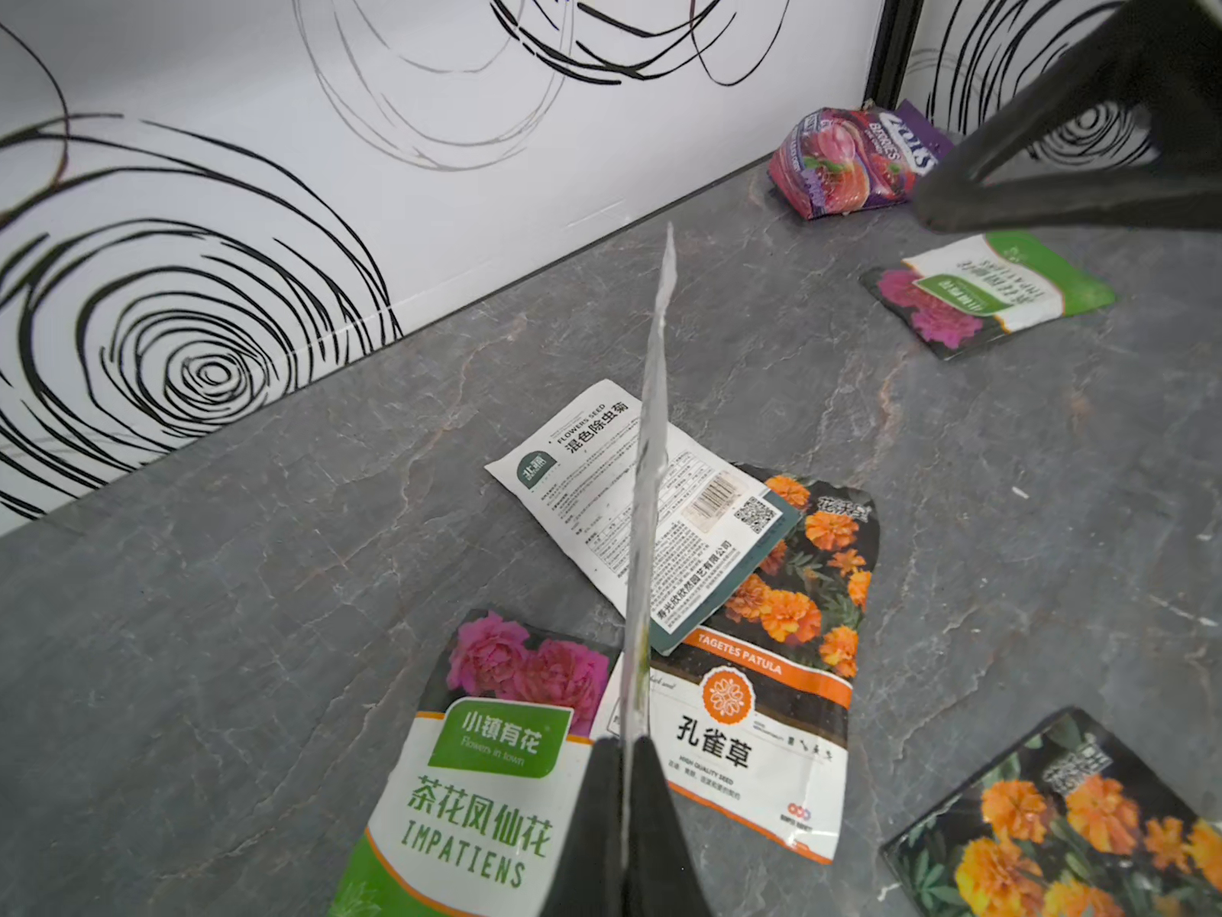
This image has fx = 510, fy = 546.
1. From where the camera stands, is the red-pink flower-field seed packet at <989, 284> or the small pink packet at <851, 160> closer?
The red-pink flower-field seed packet is closest.
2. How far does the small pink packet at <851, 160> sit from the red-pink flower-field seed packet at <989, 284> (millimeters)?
Looks like 168 millimeters.
